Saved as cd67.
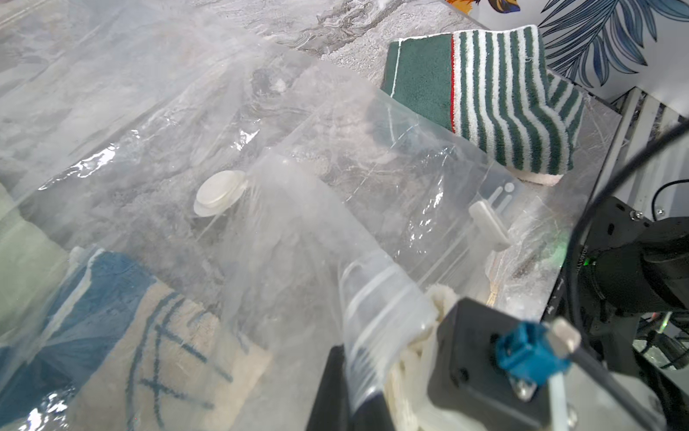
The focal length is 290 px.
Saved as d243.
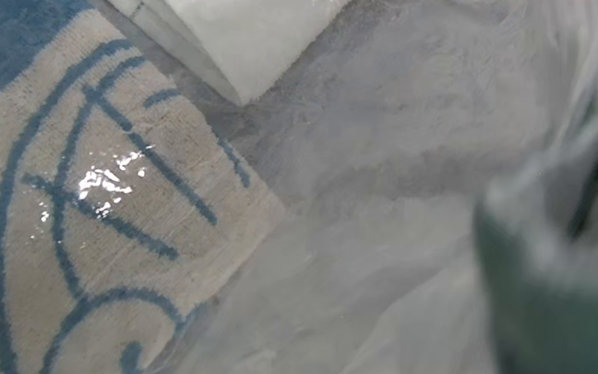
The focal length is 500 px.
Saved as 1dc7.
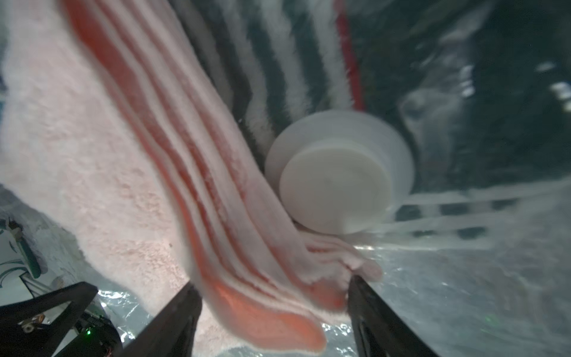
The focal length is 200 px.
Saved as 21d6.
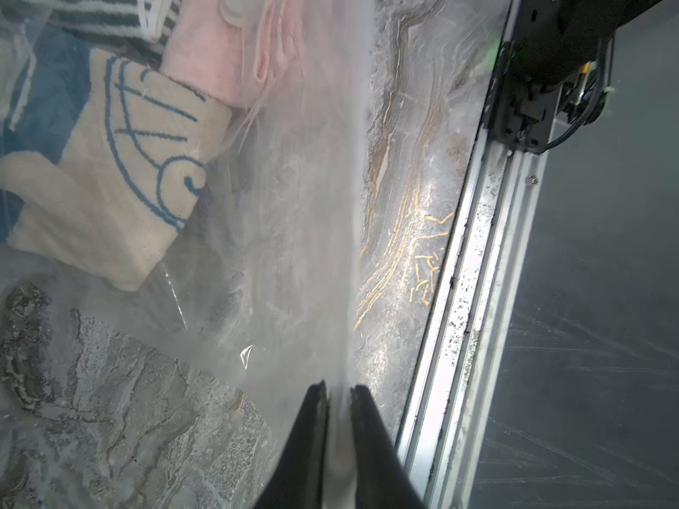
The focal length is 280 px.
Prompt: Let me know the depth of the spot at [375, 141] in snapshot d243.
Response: 26.1 cm

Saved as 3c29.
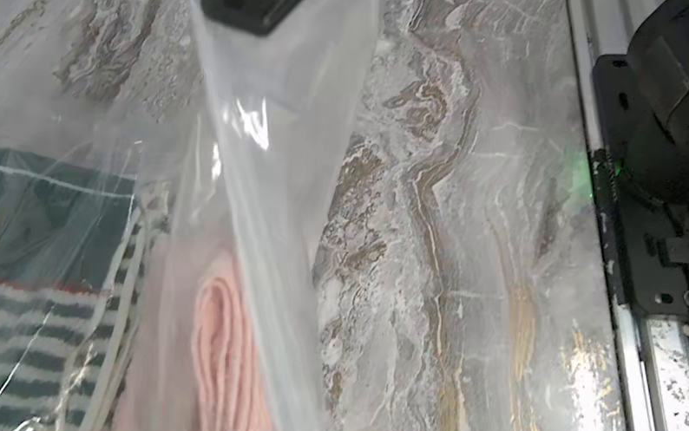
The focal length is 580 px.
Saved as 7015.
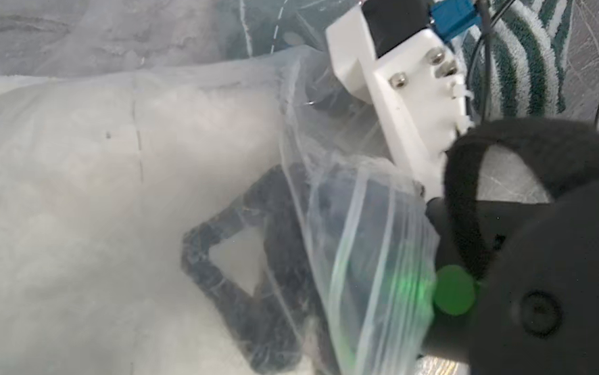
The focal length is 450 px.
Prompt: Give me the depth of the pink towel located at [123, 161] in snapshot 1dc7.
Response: 7.5 cm

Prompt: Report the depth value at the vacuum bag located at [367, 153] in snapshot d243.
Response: 26.0 cm

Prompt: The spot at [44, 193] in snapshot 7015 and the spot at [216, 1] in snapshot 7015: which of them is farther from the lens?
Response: the spot at [216, 1] in snapshot 7015

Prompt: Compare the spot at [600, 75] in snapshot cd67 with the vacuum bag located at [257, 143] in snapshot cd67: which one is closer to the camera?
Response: the vacuum bag located at [257, 143] in snapshot cd67

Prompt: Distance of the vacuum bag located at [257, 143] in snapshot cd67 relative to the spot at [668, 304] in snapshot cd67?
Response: 43.0 cm

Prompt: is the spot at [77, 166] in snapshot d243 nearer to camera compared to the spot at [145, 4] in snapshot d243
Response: yes

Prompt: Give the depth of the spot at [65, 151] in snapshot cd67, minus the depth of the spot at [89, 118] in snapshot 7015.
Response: 7.0 cm

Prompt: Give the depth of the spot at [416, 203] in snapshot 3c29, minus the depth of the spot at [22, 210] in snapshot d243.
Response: 21.2 cm

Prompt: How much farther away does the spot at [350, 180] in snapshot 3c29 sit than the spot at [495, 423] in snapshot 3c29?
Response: 7.4 cm

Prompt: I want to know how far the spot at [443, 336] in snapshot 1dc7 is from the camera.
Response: 13.4 cm

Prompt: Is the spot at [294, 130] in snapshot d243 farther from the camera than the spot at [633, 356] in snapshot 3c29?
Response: no

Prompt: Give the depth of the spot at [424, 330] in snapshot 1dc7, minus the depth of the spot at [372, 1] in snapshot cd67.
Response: -30.7 cm

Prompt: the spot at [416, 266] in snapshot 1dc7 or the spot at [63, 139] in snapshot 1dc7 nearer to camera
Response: the spot at [63, 139] in snapshot 1dc7

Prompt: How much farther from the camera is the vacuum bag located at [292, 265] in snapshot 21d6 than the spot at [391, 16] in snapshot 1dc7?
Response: 23.2 cm

